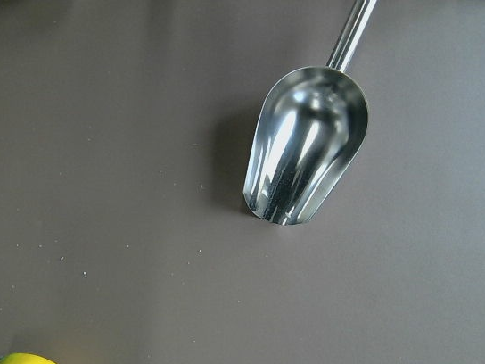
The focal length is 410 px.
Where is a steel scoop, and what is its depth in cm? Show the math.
Position in the image: (303, 147)
Opposite edges: (267, 96), (368, 123)
Apparent size = sqrt((368 - 267)**2 + (123 - 96)**2) = 105 px
Actual size ~ 9.4 cm
Distance = focal length * actual size / apparent size = 410 * 9.4 / 105 = 36.7 cm
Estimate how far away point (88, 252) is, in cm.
40.4
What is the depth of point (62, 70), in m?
0.42
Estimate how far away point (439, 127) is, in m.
0.42
